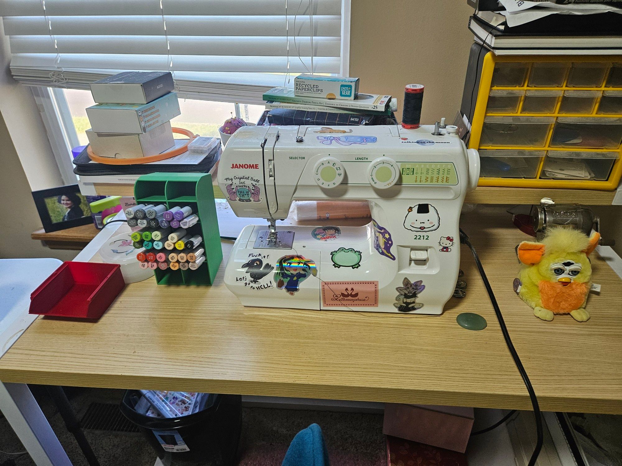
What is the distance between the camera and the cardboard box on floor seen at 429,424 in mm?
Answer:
987
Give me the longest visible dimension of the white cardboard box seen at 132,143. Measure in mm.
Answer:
147
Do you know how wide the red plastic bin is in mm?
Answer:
89
